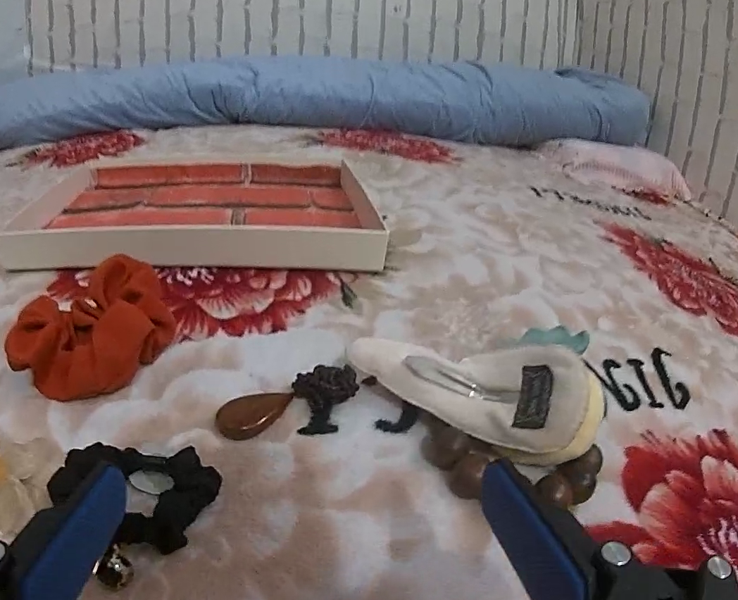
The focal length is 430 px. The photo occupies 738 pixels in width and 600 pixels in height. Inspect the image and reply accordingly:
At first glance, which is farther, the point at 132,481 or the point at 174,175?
the point at 174,175

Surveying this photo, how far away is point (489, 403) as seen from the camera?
0.647 ft

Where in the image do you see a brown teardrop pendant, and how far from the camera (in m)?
(250, 415), 0.195 m

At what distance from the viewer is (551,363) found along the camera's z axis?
192 mm

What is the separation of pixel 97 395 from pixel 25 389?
50 mm

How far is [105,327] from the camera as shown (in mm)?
189

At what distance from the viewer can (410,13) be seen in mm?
1142

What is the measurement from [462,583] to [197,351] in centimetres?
18.7

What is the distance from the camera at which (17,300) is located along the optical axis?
24.9 cm

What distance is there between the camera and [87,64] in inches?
39.78

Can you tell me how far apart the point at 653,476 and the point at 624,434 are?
1.30 inches

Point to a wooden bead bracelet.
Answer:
(553, 489)

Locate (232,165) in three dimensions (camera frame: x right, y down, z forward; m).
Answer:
(-0.164, -0.170, 0.503)

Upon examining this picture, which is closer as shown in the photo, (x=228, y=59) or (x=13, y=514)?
(x=13, y=514)

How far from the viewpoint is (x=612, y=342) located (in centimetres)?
29.8

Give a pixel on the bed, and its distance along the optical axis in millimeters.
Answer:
(370, 577), 134 millimeters

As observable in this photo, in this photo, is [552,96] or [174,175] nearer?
[174,175]

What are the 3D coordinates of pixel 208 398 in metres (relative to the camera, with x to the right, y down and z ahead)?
(-0.082, 0.050, 0.208)

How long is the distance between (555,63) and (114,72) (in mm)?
1381

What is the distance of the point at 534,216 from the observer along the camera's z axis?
52.8 cm
